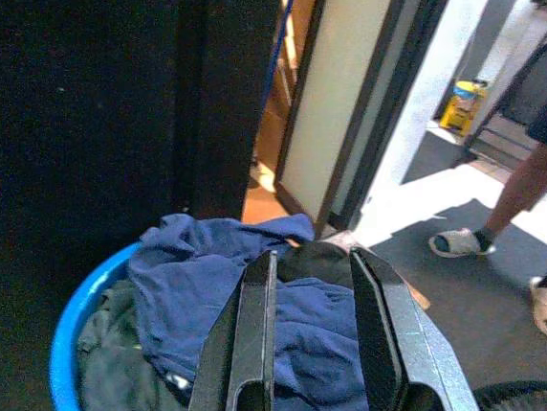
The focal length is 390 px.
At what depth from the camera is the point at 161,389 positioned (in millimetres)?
351

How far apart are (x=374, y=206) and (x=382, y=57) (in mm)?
550

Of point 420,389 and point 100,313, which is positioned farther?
point 100,313

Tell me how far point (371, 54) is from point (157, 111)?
0.78 metres

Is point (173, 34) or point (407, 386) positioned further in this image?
point (173, 34)

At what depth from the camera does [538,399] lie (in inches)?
14.20

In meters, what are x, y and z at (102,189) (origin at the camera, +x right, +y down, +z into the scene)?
(-0.180, -0.017, 0.405)

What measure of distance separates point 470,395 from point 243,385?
0.04 m

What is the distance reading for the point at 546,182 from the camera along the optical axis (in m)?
1.19

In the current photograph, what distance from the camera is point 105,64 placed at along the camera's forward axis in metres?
0.34

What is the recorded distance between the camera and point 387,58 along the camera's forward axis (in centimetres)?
101.6

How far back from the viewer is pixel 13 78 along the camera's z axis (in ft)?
0.99

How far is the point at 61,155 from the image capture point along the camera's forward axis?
361 mm

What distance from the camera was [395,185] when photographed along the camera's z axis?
4.569ft

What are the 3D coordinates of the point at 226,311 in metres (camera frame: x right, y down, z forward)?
(-0.010, 0.023, 0.083)

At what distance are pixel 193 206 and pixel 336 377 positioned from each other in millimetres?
290

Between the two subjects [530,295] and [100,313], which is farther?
[530,295]
